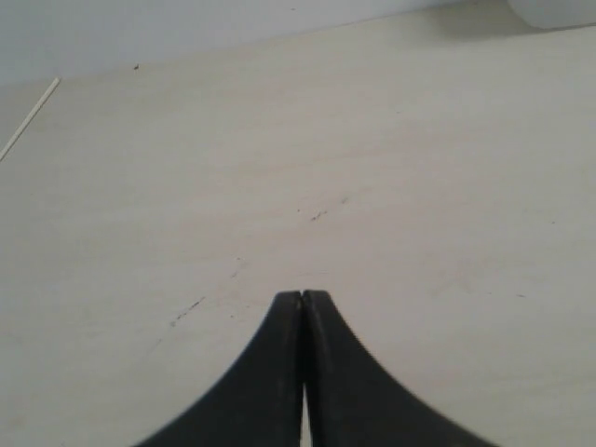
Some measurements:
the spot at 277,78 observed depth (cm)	55
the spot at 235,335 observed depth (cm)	30
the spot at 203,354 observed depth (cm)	29
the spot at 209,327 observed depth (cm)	30
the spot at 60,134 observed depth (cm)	54
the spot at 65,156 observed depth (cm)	51
